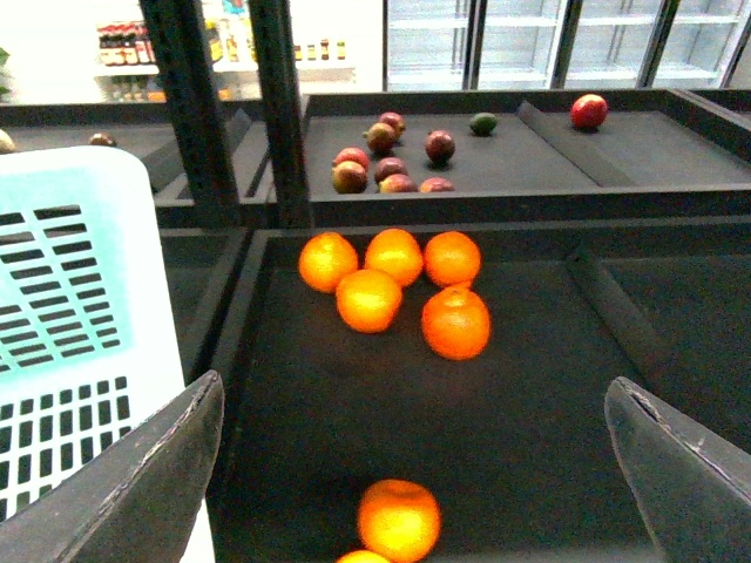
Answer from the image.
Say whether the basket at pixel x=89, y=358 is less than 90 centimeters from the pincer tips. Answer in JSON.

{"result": true}

